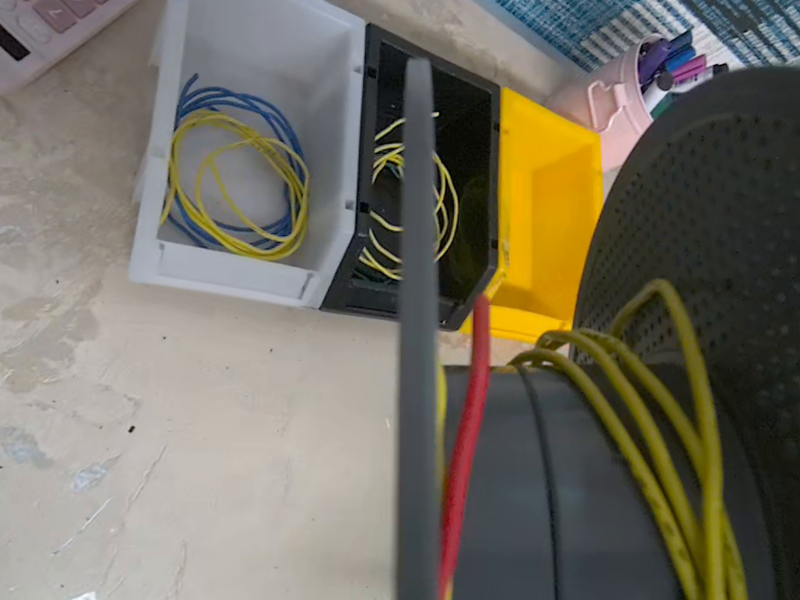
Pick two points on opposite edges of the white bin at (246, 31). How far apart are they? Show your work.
Physical size ≈ 12.1 cm
Edge pixels: (154, 110), (358, 133)
Size in the image = √((358 - 154)² + (133 - 110)²) = 205 px
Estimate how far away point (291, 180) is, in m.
0.416
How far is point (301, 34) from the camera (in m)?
0.386
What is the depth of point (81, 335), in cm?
34.7
